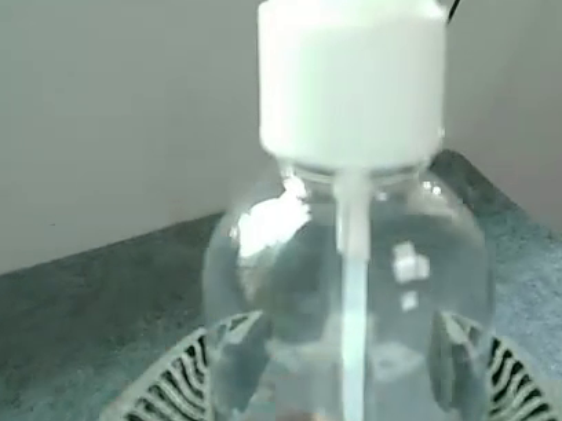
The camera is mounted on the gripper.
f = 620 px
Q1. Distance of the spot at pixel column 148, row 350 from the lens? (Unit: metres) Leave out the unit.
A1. 0.386

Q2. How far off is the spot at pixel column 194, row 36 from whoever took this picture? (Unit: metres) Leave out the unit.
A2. 0.405

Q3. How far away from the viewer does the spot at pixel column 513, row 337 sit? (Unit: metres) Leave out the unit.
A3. 0.388

